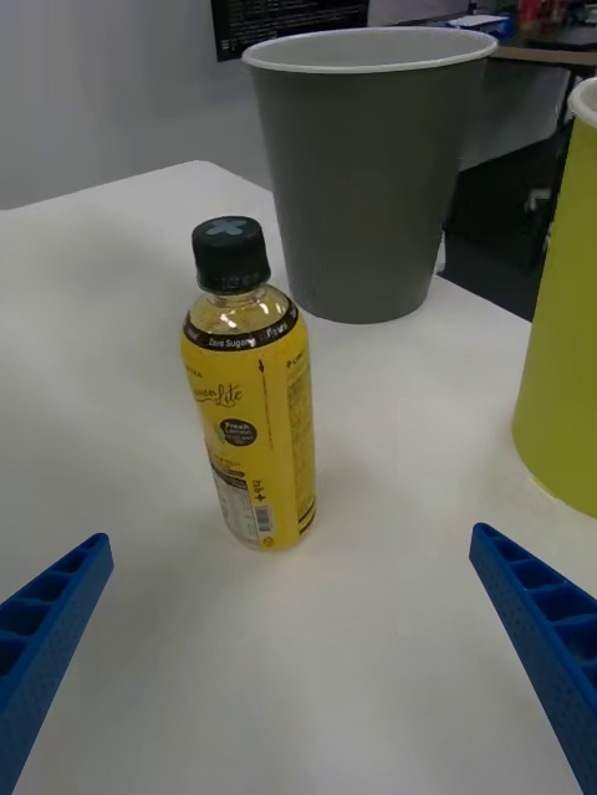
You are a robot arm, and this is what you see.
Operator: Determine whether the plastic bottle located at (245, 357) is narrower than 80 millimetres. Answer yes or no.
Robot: Yes.
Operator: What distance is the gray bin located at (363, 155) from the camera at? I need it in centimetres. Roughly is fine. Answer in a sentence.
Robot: The range from the camera to the gray bin located at (363, 155) is 38 centimetres.
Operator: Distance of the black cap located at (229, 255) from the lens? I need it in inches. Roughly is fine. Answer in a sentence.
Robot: Along the camera's viewing axis, the black cap located at (229, 255) is 8 inches out.
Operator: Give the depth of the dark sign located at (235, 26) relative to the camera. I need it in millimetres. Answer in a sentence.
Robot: The dark sign located at (235, 26) has a depth from the camera of 1320 millimetres.
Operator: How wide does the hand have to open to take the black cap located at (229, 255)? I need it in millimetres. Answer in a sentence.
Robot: A grasp on the black cap located at (229, 255) requires a jaw opening of about 29 millimetres.
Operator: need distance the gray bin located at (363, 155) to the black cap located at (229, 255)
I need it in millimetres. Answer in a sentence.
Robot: The estimated distance from the black cap located at (229, 255) to the gray bin located at (363, 155) is 240 millimetres.
